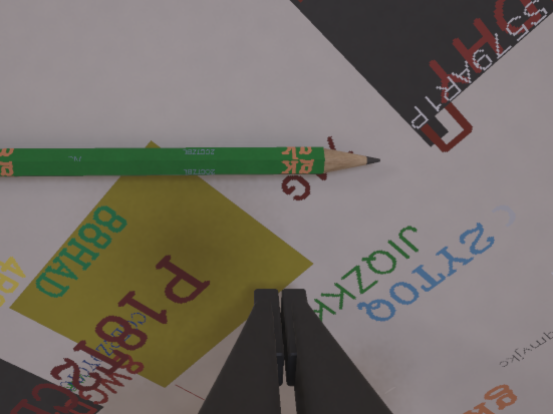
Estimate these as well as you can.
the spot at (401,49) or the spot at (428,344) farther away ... the spot at (428,344)
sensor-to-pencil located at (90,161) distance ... 11.9 cm
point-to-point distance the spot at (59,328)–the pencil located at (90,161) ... 7.4 cm
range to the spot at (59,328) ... 15.8 cm
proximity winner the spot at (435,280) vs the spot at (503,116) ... the spot at (503,116)
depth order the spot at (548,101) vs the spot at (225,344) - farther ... the spot at (225,344)
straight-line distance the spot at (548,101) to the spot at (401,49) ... 4.6 cm
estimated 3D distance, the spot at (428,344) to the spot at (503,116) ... 9.1 cm
